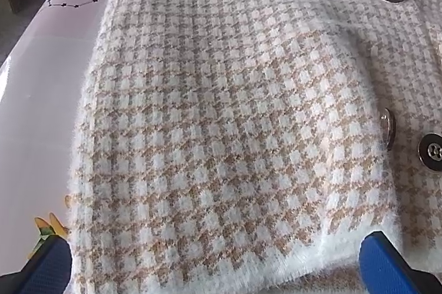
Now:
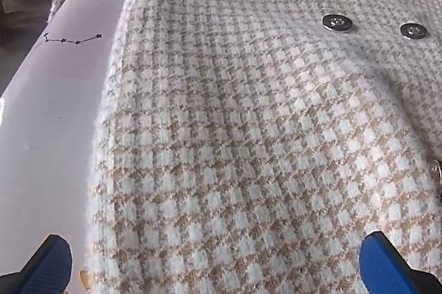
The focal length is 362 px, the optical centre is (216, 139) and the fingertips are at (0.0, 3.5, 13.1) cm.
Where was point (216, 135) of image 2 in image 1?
[186, 82]
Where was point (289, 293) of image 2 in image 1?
[236, 219]
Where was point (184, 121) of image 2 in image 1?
[158, 70]
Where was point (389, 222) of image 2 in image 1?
[334, 162]
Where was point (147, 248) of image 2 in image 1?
[118, 174]
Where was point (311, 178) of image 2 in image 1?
[268, 121]
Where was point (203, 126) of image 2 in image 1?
[175, 75]
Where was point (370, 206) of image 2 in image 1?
[320, 148]
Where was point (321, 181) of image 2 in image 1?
[277, 124]
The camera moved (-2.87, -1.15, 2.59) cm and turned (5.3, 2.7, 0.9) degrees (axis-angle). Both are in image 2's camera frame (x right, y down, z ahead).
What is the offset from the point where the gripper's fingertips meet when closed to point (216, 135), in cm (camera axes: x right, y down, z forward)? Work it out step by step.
In image 1: (186, 82)
Lens distortion: small
With the camera's turn undone = (186, 82) rotated by (-5.3, -2.7, -0.9) degrees = (168, 116)
Parallax in x = 168 - 216 = -48 px
Pixels from centre = 168 - 216 = -48 px
Depth = (focal length * move right - pixels from centre * move ahead) / parallax = (362 * (-2.87) - (-48) * 2.59) / (-48) = (-1038.94 - (-124.32)) / (-48) = -914.62 / (-48) = 19.1 cm
Right of the camera = (x - centre x) * depth / focal length = (216 - 216) * 19.1 / 362 = 0.0 cm
Down from the camera = (y - centre y) * depth / focal length = (135 - 139) * 19.1 / 362 = -0.2 cm
Offset = (right, down, depth) - fingertips = (0.0, -0.2, 19.1) - (0.0, 3.5, 13.1) = (0.0, -3.7, 6.0) cm
Between the fingers? no
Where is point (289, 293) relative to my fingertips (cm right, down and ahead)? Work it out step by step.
In image 1: (236, 219)
Lens distortion: too large to triangulate
Estimated depth ≈ 14.0 cm
Right of the camera ≈ 3.1 cm
Down from the camera ≈ 6.5 cm
Offset = (right, down, depth) - fingertips = (3.1, 6.5, 14.0) - (0.0, 3.5, 13.1) = (3.1, 3.0, 0.9) cm
Between the fingers? no
